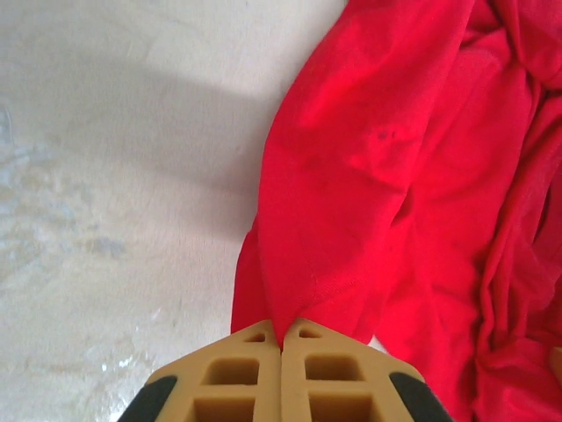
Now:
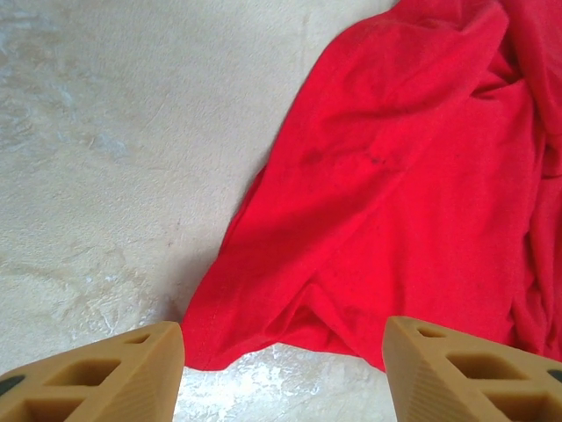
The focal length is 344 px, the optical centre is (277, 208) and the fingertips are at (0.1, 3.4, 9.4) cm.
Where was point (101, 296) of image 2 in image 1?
[117, 381]
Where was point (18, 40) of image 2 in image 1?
[20, 173]
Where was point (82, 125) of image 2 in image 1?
[82, 233]
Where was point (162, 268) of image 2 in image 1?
[170, 346]
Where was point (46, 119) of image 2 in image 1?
[51, 235]
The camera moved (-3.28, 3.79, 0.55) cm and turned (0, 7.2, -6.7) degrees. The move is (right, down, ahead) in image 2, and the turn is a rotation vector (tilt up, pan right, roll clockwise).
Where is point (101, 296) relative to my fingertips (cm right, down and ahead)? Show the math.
In image 1: (117, 381)
Lens distortion: small
Corrected for the turn = (117, 381) rotated by (0, -7.2, 6.7) degrees = (40, 370)
Parallax in y = 370 - 296 = 74 px
Pixels from centre = 370 - 208 = 162 px
Depth = (focal length * move down - pixels from centre * move ahead) / parallax = (344 * 3.79 - 162 * 0.55) / 74 = (1303.76 - 89.1) / 74 = 1214.66 / 74 = 16.4 cm
Right of the camera = (x - centre x) * depth / focal length = (101 - 277) * 16.4 / 344 = -8.4 cm
Down from the camera = (y - centre y) * depth / focal length = (296 - 208) * 16.4 / 344 = 4.2 cm
From the fingertips = (right, down, depth) - fingertips = (-8.4, 4.2, 16.4) - (0.1, 3.4, 9.4) = (-8.5, 0.8, 7.0) cm
Between the fingers? no
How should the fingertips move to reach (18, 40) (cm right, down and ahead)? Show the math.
In image 1: (20, 173)
Lens distortion: small
Corrected for the turn = (20, 173) rotated by (0, -7.2, 6.7) degrees = (-48, 133)
Parallax in y = 133 - 40 = 93 px
Pixels from centre = 133 - 208 = -75 px
Depth = (focal length * move down - pixels from centre * move ahead) / parallax = (344 * 3.79 - (-75) * 0.55) / 93 = (1303.76 - (-41.25)) / 93 = 1345.01 / 93 = 14.5 cm
Right of the camera ~ -11.1 cm
Down from the camera ~ -7.2 cm
From the fingertips = (right, down, depth) - fingertips = (-11.1, -7.2, 14.5) - (0.1, 3.4, 9.4) = (-11.2, -10.6, 5.1) cm
Between the fingers? no
